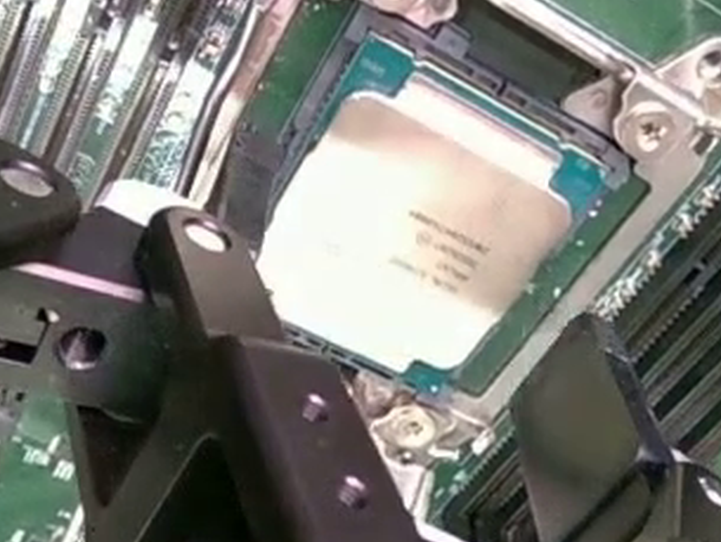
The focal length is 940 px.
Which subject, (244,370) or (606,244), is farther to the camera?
(606,244)

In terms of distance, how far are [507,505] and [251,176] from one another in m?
0.09

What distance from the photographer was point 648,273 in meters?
0.17

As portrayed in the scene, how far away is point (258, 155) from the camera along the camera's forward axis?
15.5 centimetres

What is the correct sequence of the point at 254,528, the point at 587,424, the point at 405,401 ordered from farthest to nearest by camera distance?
the point at 405,401, the point at 587,424, the point at 254,528

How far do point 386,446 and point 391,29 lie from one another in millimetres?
82

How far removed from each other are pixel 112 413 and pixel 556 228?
8.1cm

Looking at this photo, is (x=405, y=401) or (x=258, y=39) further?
(x=405, y=401)

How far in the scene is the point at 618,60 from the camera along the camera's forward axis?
0.470 feet

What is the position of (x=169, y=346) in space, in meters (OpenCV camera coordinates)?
(-0.021, 0.008, 0.101)

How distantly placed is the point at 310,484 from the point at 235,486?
13 millimetres

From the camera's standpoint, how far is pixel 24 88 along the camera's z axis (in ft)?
0.48

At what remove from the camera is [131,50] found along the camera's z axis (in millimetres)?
145

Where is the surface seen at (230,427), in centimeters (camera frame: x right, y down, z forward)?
(-1.2, 1.4, 8.3)

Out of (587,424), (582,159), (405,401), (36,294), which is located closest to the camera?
(36,294)

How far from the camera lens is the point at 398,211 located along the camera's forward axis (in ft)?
0.50

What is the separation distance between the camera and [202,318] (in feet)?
0.31

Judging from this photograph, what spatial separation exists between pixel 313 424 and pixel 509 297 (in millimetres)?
85

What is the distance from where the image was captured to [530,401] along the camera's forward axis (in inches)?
5.71

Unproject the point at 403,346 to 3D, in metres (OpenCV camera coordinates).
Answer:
(0.008, 0.014, 0.167)

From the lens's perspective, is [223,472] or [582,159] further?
[582,159]

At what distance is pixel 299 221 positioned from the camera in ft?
0.50
